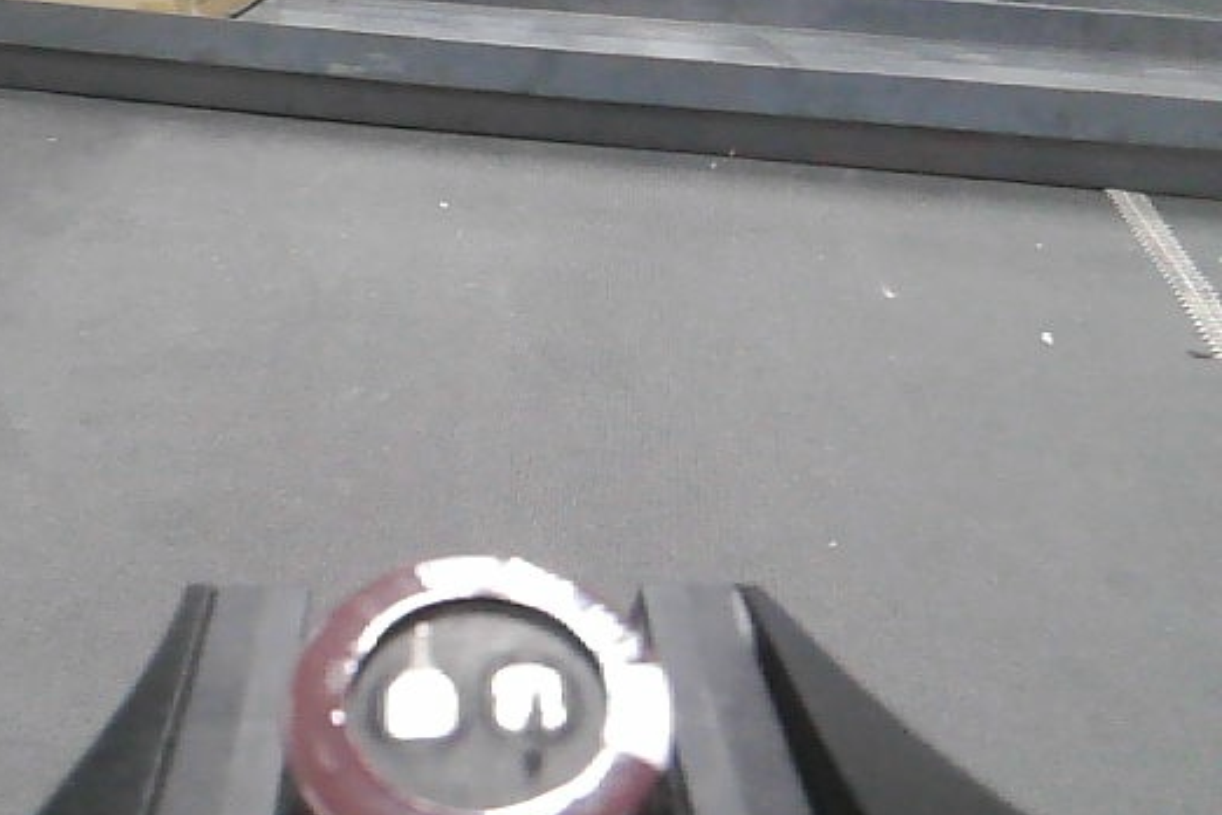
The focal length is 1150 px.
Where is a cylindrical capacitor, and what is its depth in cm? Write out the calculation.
Pixel: (481, 734)
Opposite edges: (289, 756), (668, 756)
Size in pixels = 668 − 289 = 379 px
Actual size ≈ 2.8 cm
Depth = focal length × actual size / size in pixels = 1150 × 2.8 / 379 = 8.5 cm
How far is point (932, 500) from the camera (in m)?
0.603
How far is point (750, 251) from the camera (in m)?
0.790
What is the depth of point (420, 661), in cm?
9.1
